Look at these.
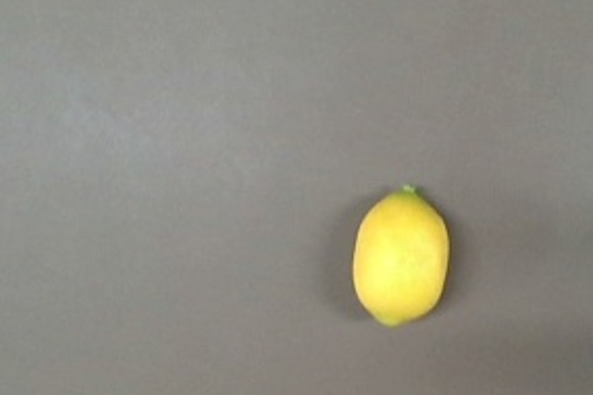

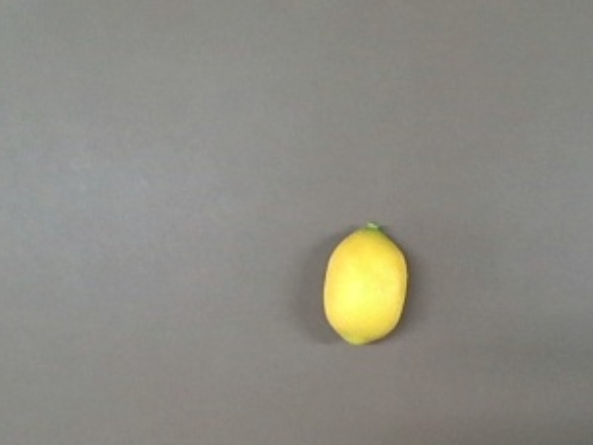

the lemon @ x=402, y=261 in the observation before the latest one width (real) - 2.5 inches.
